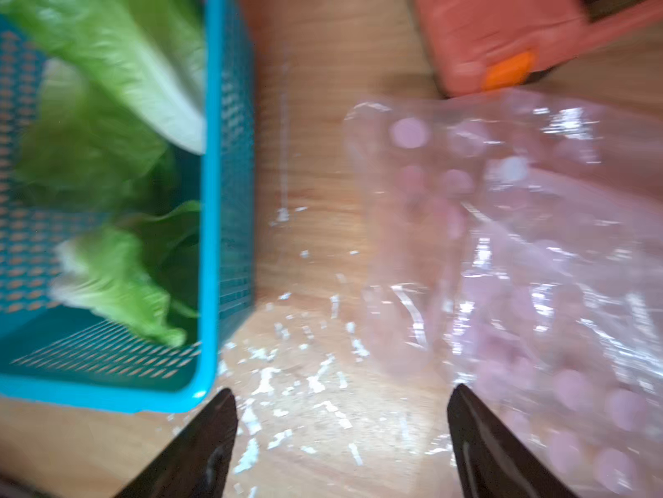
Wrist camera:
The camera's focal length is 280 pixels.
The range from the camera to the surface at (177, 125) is 25.2 centimetres.
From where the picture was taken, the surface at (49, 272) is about 30.6 centimetres away.
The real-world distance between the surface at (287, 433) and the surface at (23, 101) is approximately 40.9 centimetres.
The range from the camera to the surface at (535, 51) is 19.1 centimetres.
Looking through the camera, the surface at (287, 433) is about 28.1 centimetres away.
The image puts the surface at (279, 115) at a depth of 29.6 centimetres.
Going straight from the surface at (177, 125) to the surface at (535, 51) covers 29.2 centimetres.
